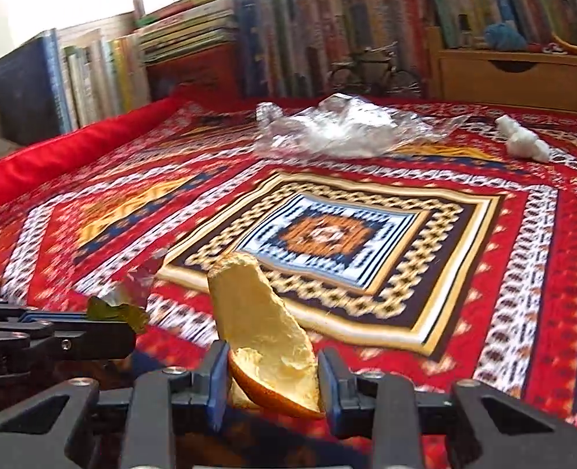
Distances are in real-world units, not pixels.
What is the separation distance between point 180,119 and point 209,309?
58.3 cm

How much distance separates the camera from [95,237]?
388mm

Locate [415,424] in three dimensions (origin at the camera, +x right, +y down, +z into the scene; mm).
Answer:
(23, 34, 71)

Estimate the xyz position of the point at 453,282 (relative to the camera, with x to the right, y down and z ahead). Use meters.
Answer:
(0.096, 0.028, 0.240)

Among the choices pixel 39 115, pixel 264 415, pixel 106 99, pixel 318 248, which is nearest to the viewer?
pixel 264 415

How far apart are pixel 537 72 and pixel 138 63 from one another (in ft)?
2.40

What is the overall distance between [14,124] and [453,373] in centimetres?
82.6

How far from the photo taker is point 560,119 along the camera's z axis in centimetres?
48.7

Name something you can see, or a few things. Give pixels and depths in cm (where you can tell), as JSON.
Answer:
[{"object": "wrapper", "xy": [113, 311], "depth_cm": 22.6}, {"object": "crumpled clear plastic bag", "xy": [337, 128]}, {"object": "white tissue wad", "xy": [520, 140], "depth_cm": 37.9}]

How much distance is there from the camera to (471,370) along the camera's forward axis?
0.18m

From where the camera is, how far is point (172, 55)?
797 mm

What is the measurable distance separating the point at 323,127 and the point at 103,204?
0.26 metres

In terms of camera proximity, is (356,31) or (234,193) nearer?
(234,193)

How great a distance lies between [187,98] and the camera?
79.4 centimetres

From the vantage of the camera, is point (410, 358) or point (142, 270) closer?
point (410, 358)

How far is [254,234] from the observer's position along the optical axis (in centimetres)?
33.3

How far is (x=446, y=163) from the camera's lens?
392 millimetres

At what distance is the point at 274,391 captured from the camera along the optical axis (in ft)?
0.43
